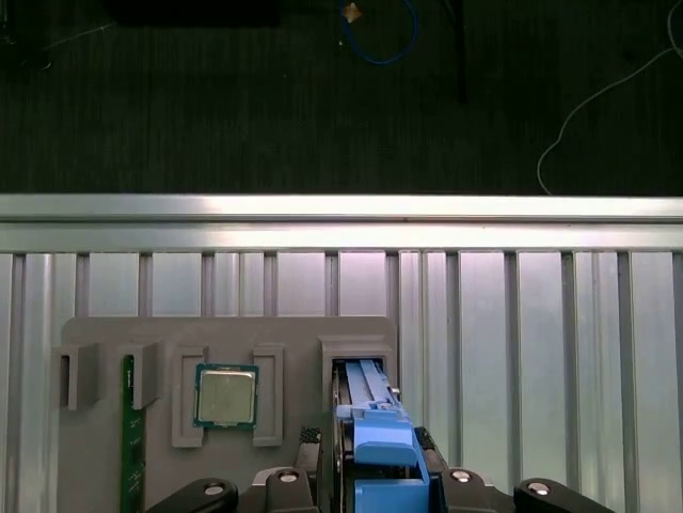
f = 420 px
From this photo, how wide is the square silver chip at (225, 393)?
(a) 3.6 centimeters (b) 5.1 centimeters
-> (a) 3.6 centimeters
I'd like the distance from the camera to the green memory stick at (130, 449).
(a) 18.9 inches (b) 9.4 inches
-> (b) 9.4 inches
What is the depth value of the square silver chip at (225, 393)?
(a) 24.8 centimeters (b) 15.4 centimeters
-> (a) 24.8 centimeters
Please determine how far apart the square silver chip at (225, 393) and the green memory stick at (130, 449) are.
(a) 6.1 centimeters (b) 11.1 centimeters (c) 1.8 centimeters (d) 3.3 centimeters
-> (a) 6.1 centimeters
